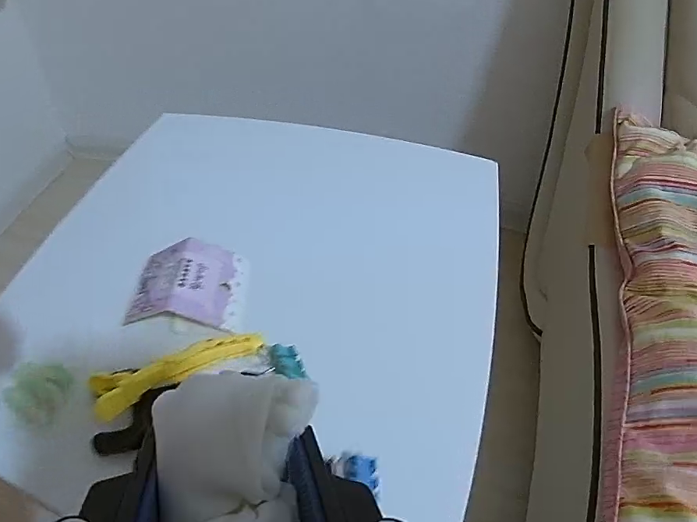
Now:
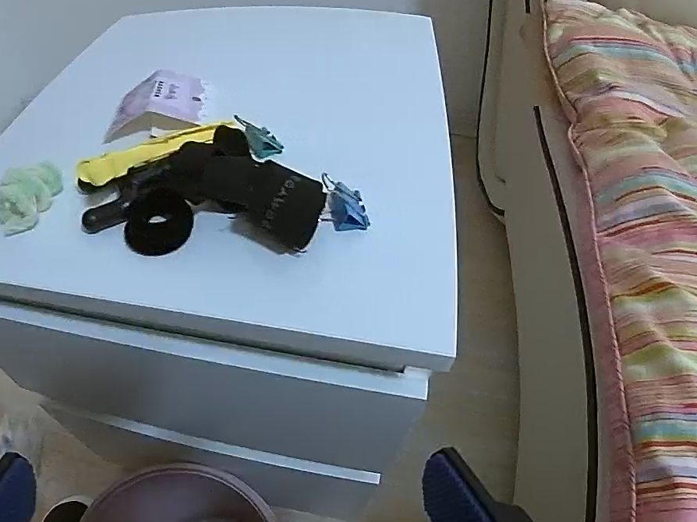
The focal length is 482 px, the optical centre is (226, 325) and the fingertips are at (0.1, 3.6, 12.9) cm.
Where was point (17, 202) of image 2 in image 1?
[26, 410]
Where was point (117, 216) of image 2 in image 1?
[128, 446]
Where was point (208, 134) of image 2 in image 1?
[230, 358]
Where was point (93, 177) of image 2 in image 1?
[102, 414]
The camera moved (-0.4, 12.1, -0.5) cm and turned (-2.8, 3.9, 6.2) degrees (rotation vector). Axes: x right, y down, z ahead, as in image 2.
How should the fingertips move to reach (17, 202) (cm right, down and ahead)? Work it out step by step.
Match in image 1: (26, 410)
Lens distortion: too large to triangulate
Depth by eye ≈ 25.8 cm
Right of the camera ≈ -12.3 cm
Down from the camera ≈ -7.2 cm
Offset = (right, down, depth) − fingertips = (-12.3, -7.2, 25.8) − (0.1, 3.6, 12.9) = (-12.4, -10.8, 12.9) cm
Would the fingertips close on that exact spot? no
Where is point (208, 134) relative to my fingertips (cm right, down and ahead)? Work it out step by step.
Match in image 1: (230, 358)
Lens distortion: small
Corrected for the turn = (230, 358) rotated by (2.8, -3.9, -6.2) degrees = (200, 336)
Parallax in y = 336 − 134 = 202 px
Pixels from centre = 336 − 325 = 11 px
Depth = (focal length × move down − pixels from centre × move ahead) ÷ parallax = (482 × 12.1 − 11 × (-0.5)) ÷ 202 = (5832.2 − (-5.5)) ÷ 202 = 5837.7 ÷ 202 = 28.9 cm
Right of the camera ≈ -1.1 cm
Down from the camera ≈ -12.1 cm
Offset = (right, down, depth) − fingertips = (-1.1, -12.1, 28.9) − (0.1, 3.6, 12.9) = (-1.2, -15.7, 16.0) cm
Would the fingertips close on that exact spot? no
